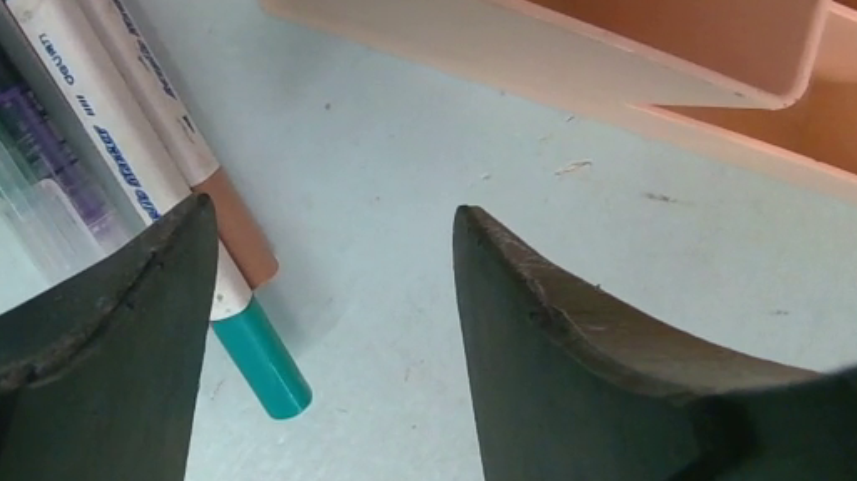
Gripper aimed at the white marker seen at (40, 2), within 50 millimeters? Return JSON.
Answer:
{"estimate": false}
